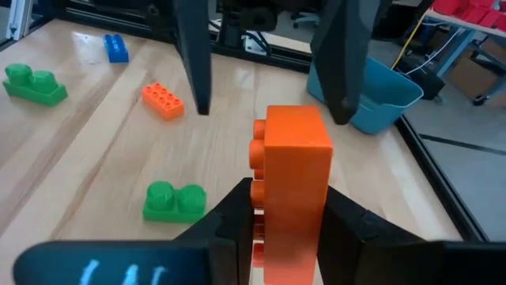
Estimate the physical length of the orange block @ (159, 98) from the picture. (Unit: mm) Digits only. 73
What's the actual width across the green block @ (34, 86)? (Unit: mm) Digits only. 42
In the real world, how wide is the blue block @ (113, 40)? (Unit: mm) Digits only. 31
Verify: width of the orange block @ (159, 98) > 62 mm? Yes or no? No
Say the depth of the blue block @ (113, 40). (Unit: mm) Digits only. 458
